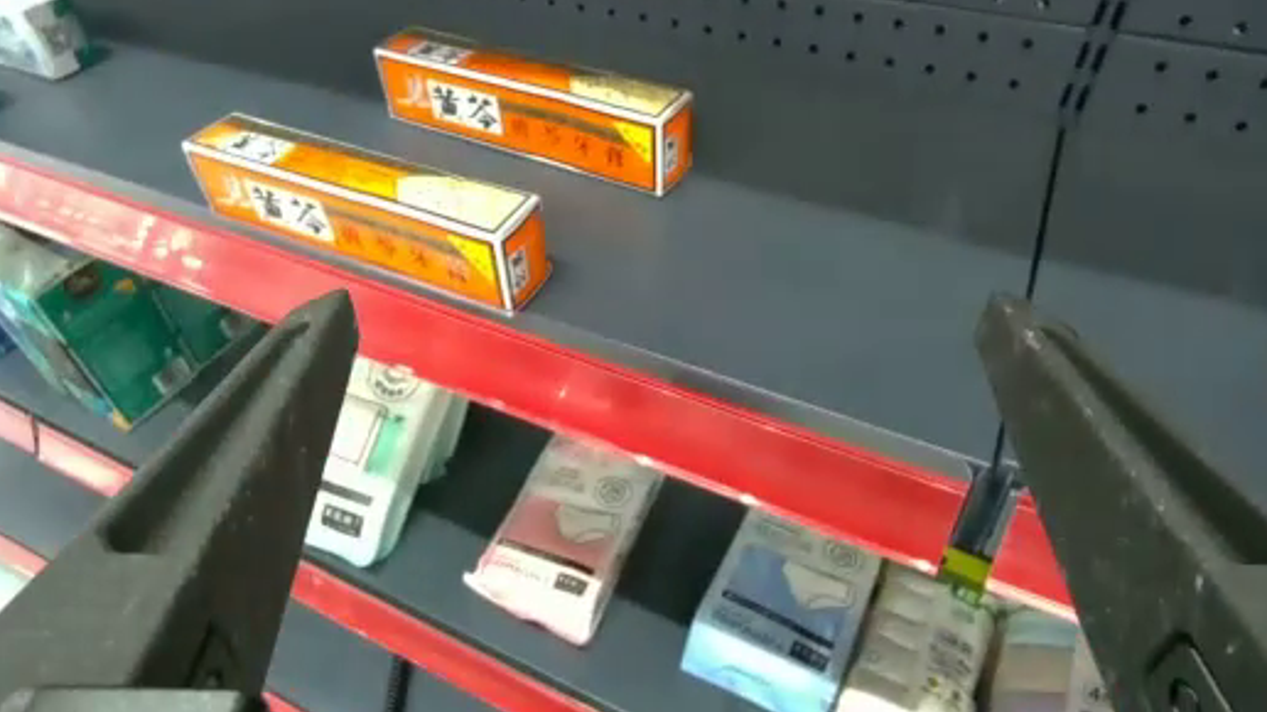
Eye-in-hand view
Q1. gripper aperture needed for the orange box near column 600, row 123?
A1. About 5.1 cm

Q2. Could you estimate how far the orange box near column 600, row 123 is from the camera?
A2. About 41.7 cm

